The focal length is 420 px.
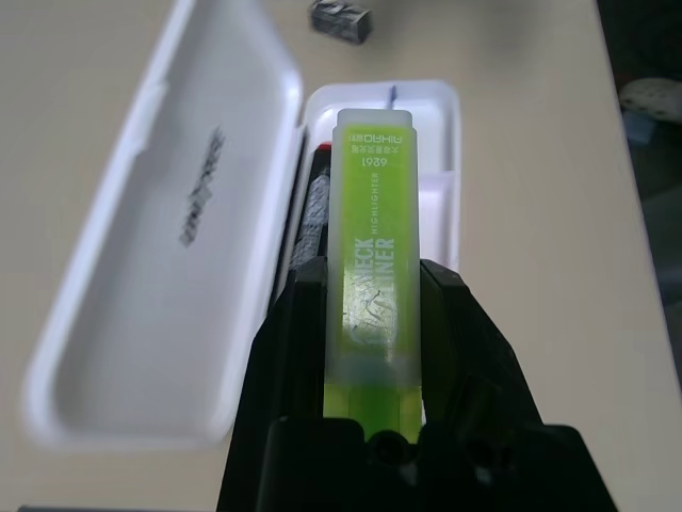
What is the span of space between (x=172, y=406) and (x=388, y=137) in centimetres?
12.3

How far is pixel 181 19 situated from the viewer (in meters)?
0.162

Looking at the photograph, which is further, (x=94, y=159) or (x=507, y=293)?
(x=94, y=159)

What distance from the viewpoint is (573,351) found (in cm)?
18.1

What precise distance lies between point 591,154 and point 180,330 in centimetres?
21.6

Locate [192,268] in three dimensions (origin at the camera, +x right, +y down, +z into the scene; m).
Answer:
(-0.059, 0.004, 0.166)

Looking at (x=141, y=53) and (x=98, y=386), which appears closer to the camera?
(x=98, y=386)

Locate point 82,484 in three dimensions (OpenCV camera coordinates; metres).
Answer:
(-0.119, 0.103, 0.192)

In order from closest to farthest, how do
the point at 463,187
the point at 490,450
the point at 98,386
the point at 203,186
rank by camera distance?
1. the point at 490,450
2. the point at 98,386
3. the point at 203,186
4. the point at 463,187

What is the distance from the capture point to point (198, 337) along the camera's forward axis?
16.8cm

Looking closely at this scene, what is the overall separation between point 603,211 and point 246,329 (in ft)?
0.589

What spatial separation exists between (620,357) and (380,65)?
8.32 inches

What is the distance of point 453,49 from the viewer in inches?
10.44

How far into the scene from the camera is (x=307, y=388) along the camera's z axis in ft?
0.248

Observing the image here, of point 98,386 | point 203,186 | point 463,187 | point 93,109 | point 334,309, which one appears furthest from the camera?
point 93,109

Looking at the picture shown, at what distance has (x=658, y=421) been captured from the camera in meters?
0.166

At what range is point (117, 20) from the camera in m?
0.340

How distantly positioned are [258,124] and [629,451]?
21.6 centimetres

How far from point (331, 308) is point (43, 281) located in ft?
0.732

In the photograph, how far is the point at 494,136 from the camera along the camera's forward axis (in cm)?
23.4

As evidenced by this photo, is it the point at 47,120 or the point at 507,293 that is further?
the point at 47,120

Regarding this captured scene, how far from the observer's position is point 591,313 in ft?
0.612

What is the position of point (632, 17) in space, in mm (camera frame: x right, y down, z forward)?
(772, -642, 1118)
